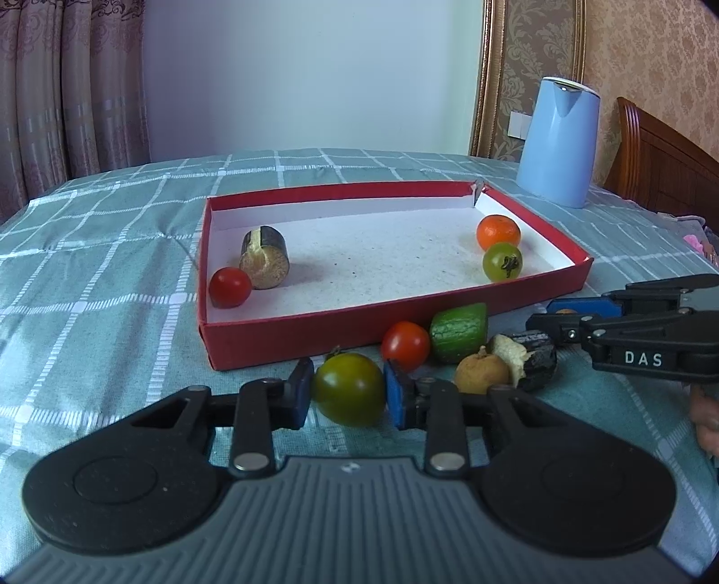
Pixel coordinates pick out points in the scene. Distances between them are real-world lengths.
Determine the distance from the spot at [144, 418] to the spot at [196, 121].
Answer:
128.3 centimeters
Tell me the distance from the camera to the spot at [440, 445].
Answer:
6.6 centimeters
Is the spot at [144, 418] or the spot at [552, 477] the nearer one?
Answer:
the spot at [552, 477]
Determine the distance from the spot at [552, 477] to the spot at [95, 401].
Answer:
19.7 centimeters
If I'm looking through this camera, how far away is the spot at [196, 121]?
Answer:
104.9 centimeters
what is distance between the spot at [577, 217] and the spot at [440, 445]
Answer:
54.5 centimeters
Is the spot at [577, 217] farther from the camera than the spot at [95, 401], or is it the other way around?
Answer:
the spot at [577, 217]
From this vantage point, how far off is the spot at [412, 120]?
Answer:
106.5 centimeters
